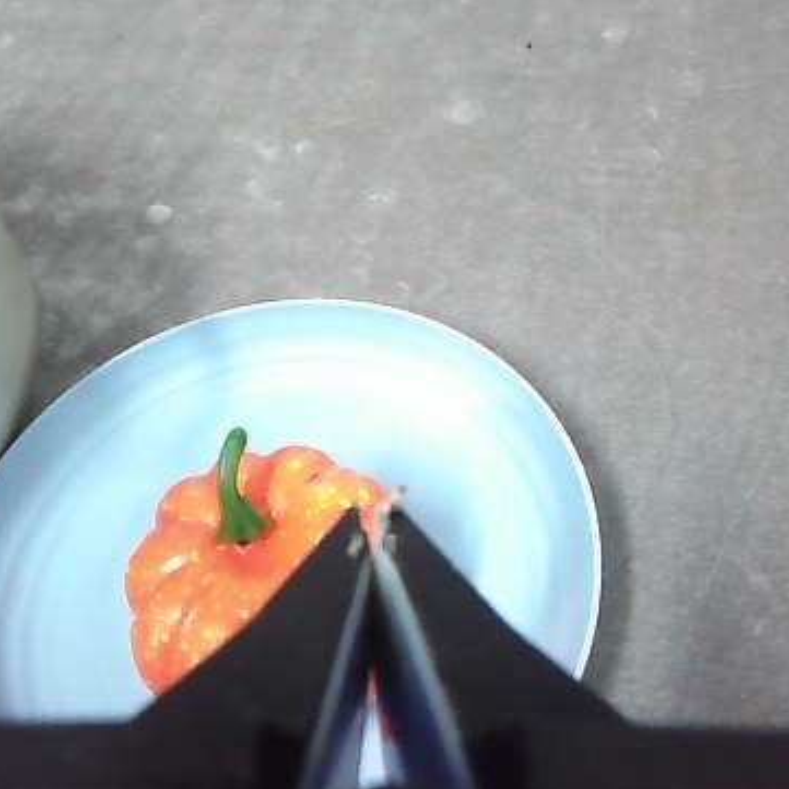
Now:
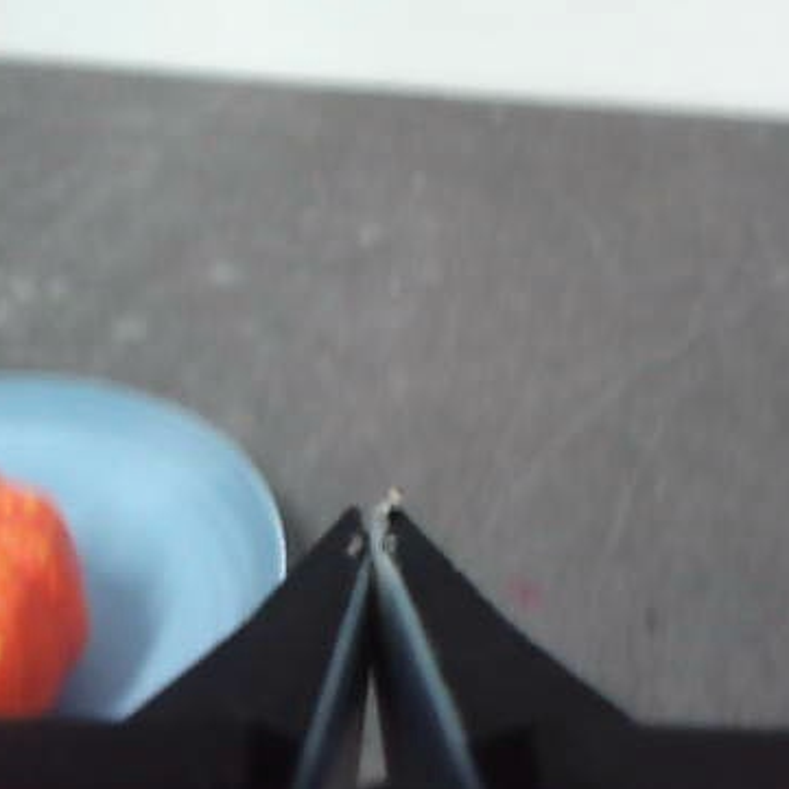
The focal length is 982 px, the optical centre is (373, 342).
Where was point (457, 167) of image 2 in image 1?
out of view
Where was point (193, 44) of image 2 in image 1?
out of view
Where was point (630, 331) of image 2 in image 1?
out of view
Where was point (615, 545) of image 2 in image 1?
out of view
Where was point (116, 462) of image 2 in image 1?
[405, 378]
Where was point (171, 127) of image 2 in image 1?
out of view
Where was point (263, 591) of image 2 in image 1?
[574, 536]
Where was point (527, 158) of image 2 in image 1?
out of view
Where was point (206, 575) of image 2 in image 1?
[511, 505]
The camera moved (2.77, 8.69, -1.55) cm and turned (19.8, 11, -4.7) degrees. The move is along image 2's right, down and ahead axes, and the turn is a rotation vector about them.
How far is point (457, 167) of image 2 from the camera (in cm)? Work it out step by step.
In image 1: out of view, so can't triangulate
Depth by eye ≈ 61.3 cm
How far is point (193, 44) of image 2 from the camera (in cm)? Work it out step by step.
In image 1: out of view, so can't triangulate
Depth by eye ≈ 77.9 cm
